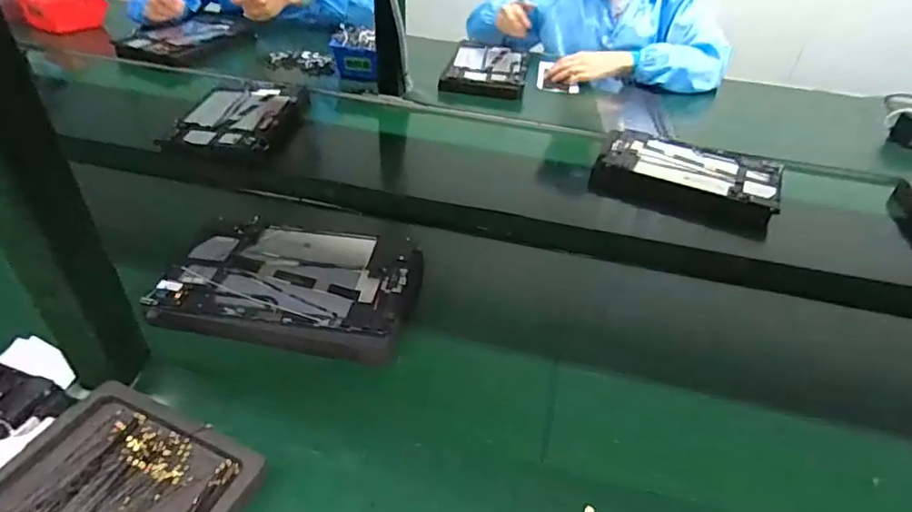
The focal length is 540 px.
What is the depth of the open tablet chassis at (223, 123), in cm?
85.4
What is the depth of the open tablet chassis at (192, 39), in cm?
113.6
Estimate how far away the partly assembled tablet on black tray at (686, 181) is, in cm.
82.9
